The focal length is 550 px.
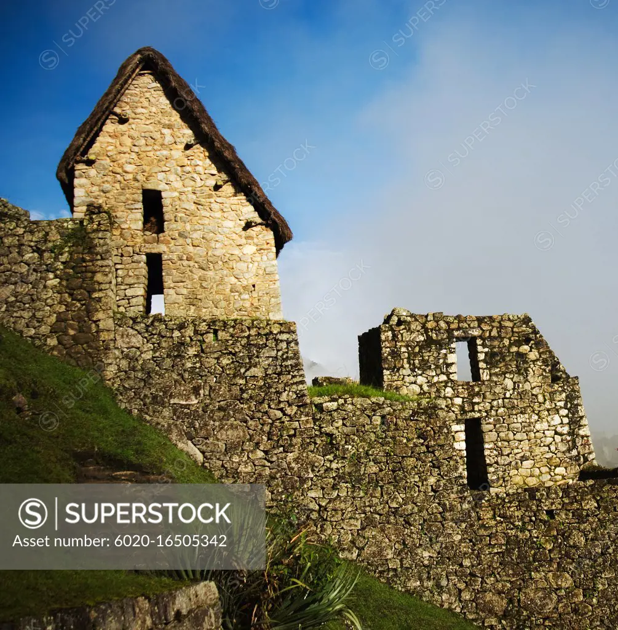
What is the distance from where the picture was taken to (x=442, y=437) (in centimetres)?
1140

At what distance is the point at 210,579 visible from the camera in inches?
275

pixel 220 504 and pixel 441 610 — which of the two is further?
pixel 441 610

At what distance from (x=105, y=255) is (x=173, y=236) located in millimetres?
1722

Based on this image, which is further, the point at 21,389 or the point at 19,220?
the point at 19,220

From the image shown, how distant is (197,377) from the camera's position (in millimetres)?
10398

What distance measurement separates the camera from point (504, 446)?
12477mm

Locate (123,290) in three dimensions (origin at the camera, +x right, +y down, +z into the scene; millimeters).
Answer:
(-3831, -516, 11414)

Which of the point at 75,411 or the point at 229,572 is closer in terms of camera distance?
the point at 229,572

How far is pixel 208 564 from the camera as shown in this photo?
280 inches

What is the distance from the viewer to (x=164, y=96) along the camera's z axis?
42.4 ft

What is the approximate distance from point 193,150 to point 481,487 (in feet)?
33.0

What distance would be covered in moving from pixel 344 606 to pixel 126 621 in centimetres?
384

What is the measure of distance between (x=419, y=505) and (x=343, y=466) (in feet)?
5.66

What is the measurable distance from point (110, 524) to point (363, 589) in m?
4.87

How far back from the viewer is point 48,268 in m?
10.6

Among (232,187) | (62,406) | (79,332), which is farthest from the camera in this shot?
(232,187)

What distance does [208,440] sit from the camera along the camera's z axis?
33.1ft

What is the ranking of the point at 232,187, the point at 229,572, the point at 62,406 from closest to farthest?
the point at 229,572
the point at 62,406
the point at 232,187

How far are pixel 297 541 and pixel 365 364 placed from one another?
18.4 ft

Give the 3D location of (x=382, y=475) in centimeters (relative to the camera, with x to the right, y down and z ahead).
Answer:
(145, 316, 1083)

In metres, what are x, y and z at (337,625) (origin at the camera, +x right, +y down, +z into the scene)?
(0.43, 4.73, 8.41)

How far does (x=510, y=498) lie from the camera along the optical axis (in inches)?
462
